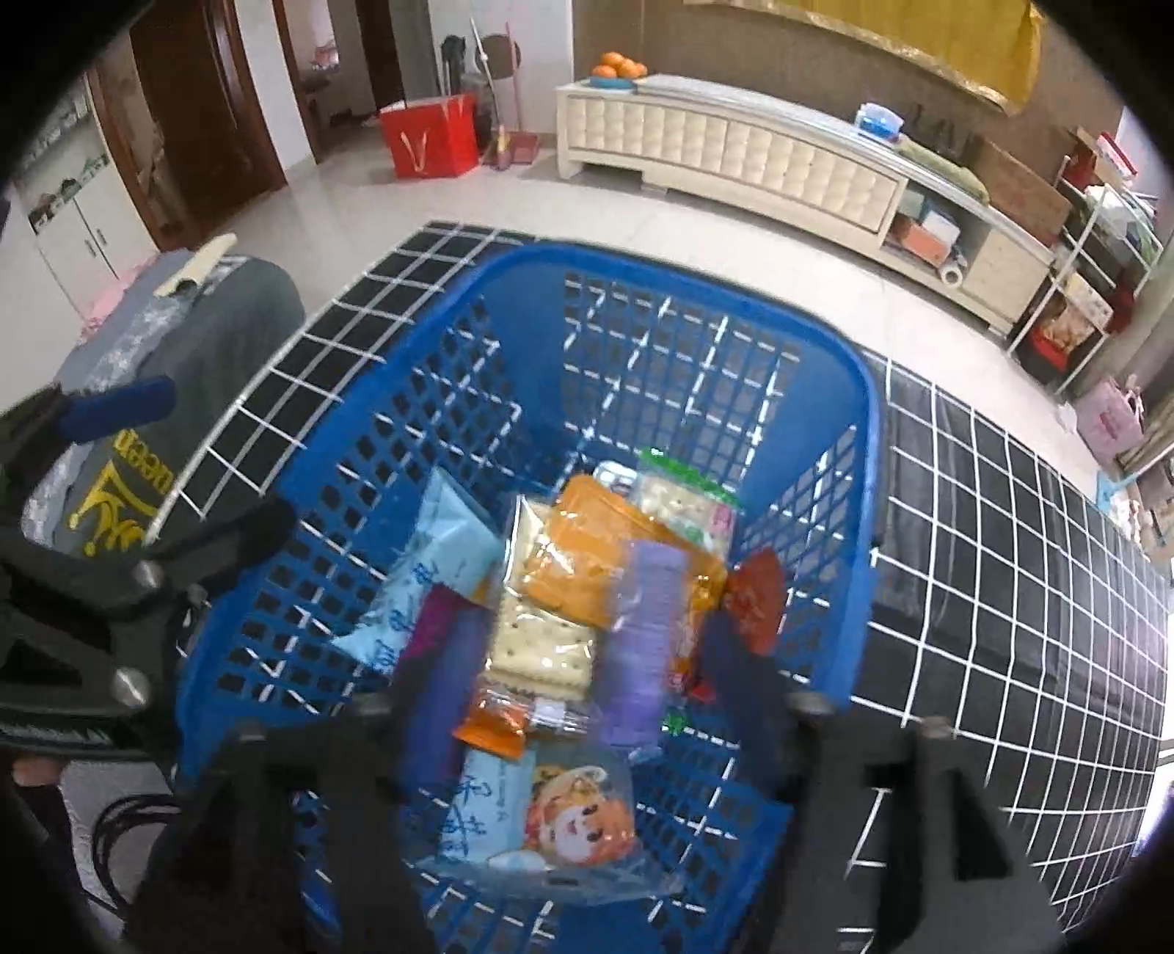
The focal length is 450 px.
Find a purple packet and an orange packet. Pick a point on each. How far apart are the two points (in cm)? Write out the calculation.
Purple packet: at (646, 617), depth ≈ 16.5 cm
Orange packet: at (580, 551), depth ≈ 18.1 cm
Gap in the image plane ≈ 3.4 cm
Depth gap = 18.1 - 16.5 = 1.6 cm
Total distance = √(gap in the image plane² + depth gap²) = √(3.4² + 1.6²) = 3.8 cm
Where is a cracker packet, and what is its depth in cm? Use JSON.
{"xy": [540, 646], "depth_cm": 16.6}
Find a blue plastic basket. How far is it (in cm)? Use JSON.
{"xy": [866, 456], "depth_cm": 12.8}
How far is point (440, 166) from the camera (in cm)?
137.9
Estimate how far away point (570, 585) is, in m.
0.18
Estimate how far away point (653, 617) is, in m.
0.17
